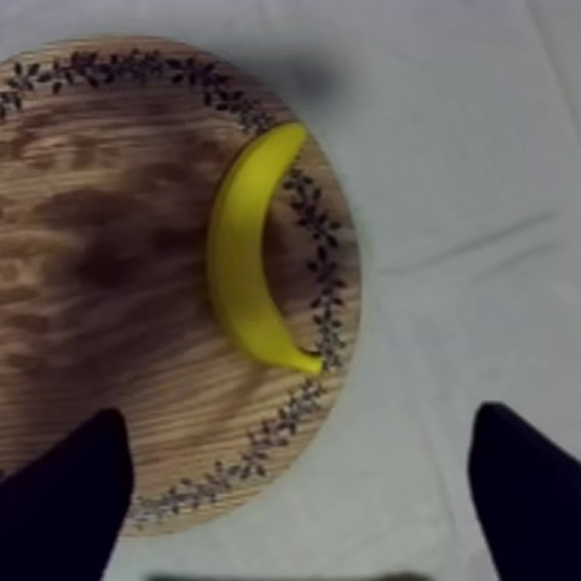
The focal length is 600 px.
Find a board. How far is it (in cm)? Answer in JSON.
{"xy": [51, 263], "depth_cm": 32.7}
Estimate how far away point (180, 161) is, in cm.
34.5
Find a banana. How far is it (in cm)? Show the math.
Location: (249, 255)
Edges: (251, 142), (268, 364)
Span in the image = √((268 - 251)² + (364 - 142)²) = 223 px
Actual span ≈ 12.7 cm
Distance = focal length × actual span / span in the image = 600 × 12.7 / 223 = 34.2 cm
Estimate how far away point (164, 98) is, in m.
0.335
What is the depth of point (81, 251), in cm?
33.2
